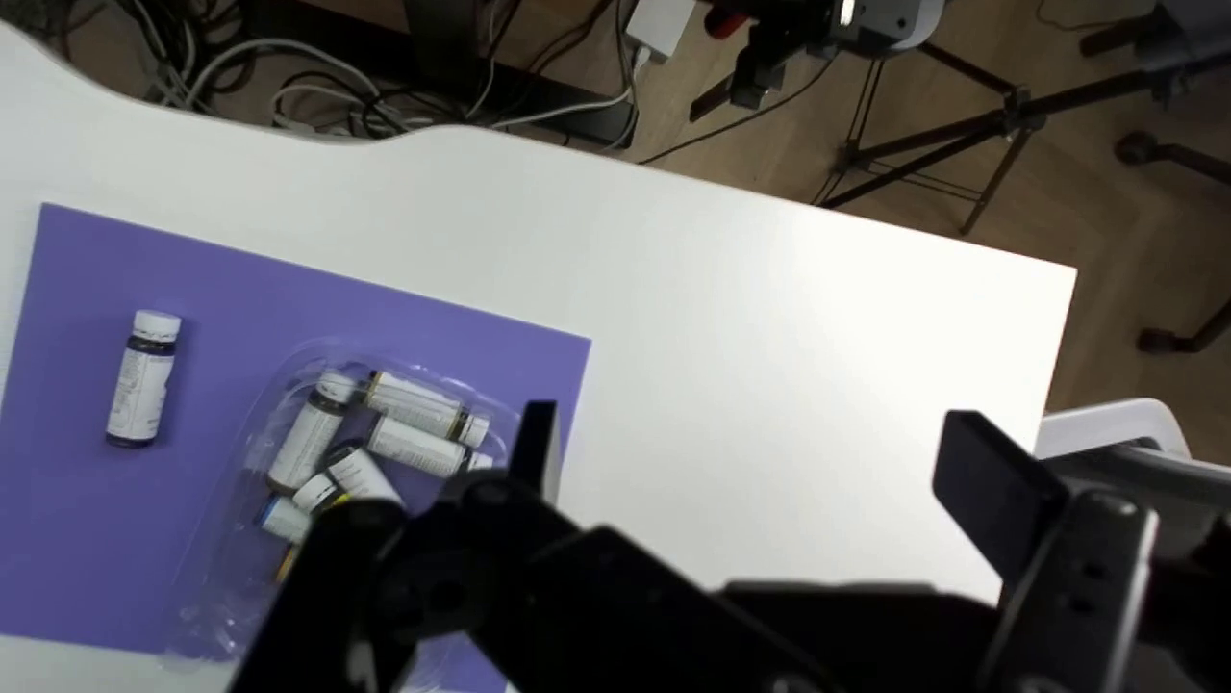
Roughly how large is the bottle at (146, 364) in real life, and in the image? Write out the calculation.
Real size ≈ 7.9 cm
Edges: (127, 446), (159, 311)
Size in pixels = √((159 − 127)² + (446 − 311)²) = 139 px
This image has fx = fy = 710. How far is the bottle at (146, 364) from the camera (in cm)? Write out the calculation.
Distance = focal length × real size / size in pixels = 710 × 7.9 / 139 = 40.4 cm
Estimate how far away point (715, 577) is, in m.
0.517
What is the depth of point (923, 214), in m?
1.530
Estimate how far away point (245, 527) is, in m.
0.442
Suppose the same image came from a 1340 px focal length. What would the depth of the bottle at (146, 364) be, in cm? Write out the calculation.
Distance = focal length × real size / size in pixels = 1340 × 7.9 / 139 = 76.2 cm
